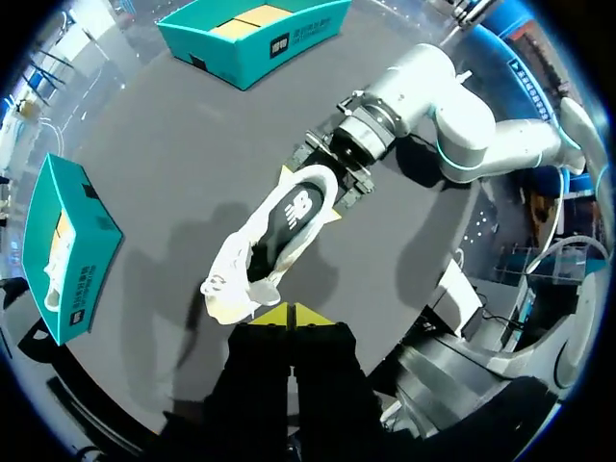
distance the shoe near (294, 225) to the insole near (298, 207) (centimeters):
2.9
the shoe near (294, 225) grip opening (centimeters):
8.9
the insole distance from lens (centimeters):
31.7
